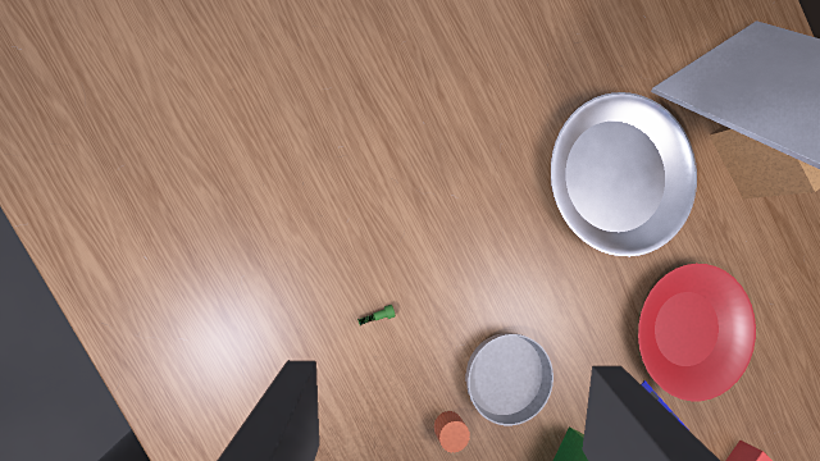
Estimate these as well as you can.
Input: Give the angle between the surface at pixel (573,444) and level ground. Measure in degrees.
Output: 90
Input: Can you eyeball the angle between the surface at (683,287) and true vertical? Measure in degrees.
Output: 64
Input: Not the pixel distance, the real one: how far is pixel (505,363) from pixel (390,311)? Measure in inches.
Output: 5.1
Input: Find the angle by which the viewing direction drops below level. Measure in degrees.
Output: 80
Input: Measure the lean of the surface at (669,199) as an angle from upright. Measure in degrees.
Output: 66
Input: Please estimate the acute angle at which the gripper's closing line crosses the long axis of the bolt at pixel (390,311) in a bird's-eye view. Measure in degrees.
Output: 18
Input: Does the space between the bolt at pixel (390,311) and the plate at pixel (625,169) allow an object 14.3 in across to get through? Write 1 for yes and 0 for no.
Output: 0
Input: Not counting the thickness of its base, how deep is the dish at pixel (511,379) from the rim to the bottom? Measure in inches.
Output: 0.6
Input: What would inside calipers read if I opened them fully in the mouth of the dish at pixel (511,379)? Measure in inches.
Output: 3.3
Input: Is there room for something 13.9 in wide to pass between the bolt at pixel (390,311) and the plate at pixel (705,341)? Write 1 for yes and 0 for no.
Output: 0
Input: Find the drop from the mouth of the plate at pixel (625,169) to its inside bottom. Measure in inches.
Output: 0.6
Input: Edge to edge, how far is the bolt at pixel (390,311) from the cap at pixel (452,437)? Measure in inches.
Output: 4.2
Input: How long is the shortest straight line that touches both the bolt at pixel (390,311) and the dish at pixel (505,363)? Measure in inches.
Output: 3.3
